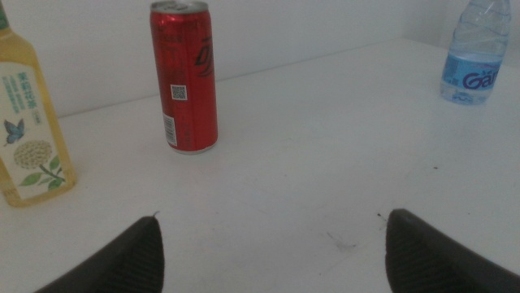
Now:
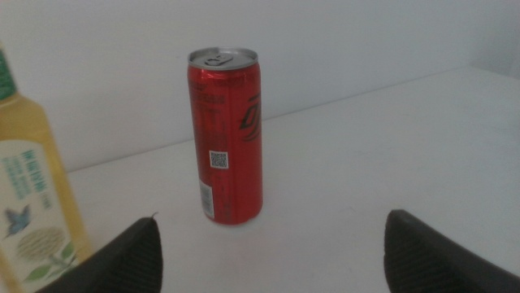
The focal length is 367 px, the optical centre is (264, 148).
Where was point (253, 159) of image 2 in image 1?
[207, 94]
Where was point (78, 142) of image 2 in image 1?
[52, 94]
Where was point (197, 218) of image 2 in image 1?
[162, 150]
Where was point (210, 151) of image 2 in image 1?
[171, 85]
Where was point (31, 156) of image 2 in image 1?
[24, 77]
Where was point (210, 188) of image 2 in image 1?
[172, 119]
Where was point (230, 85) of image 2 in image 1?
[185, 26]
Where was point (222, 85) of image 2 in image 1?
[179, 26]
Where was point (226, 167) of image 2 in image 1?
[185, 99]
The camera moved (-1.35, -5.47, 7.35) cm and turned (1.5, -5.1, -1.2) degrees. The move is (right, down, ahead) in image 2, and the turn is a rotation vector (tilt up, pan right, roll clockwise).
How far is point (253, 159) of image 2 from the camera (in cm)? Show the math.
In image 1: (207, 94)
Lens distortion: small
With the camera's turn undone = (207, 94) rotated by (-1.5, 5.1, 1.2) degrees = (241, 103)
Shift in y = 103 - 159 = -56 px
Pixels from centre = 103 - 148 = -45 px
Depth = (focal length × move down - pixels from centre × move ahead) / shift = (367 × (-5.47) - (-45) × 7.35) / (-56) = (-2007.49 - (-330.75)) / (-56) = -1676.74 / (-56) = 29.9 cm
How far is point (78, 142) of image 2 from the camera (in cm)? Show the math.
In image 1: (52, 94)
Lens distortion: small
With the camera's turn undone = (52, 94) rotated by (-1.5, 5.1, 1.2) degrees = (95, 102)
Shift in y = 102 - 142 = -40 px
Pixels from centre = 102 - 148 = -46 px
Depth = (focal length × move down - pixels from centre × move ahead) / shift = (367 × (-5.47) - (-46) × 7.35) / (-40) = (-2007.49 - (-338.1)) / (-40) = -1669.39 / (-40) = 41.7 cm
